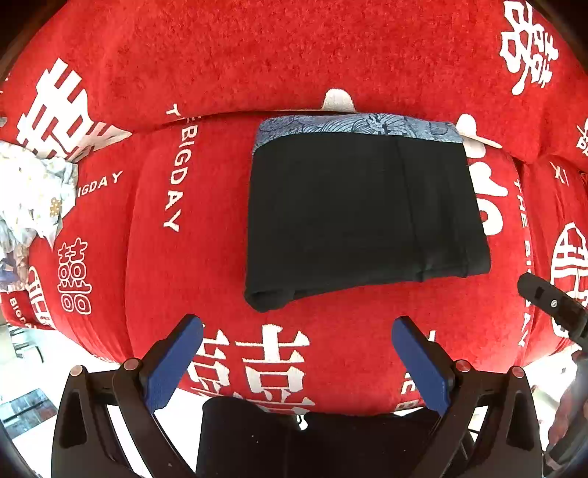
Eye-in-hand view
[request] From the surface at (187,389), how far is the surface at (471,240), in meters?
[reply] 0.477 meters
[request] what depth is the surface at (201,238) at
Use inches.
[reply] 11.7 inches
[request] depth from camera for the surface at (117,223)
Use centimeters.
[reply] 34.5 centimeters
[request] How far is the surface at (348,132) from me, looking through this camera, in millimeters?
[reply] 216 millimeters
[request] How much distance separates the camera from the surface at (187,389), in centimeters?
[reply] 31.3 centimeters
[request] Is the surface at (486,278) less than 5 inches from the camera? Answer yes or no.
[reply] no
